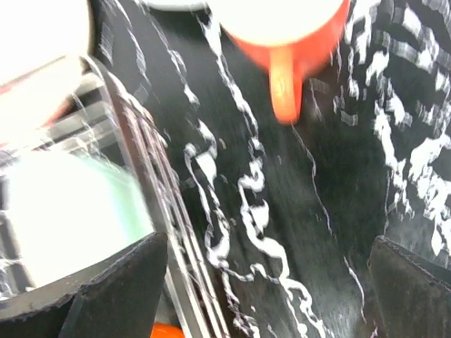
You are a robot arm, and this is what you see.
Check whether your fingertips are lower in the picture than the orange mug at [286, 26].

yes

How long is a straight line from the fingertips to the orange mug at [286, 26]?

11.7 cm

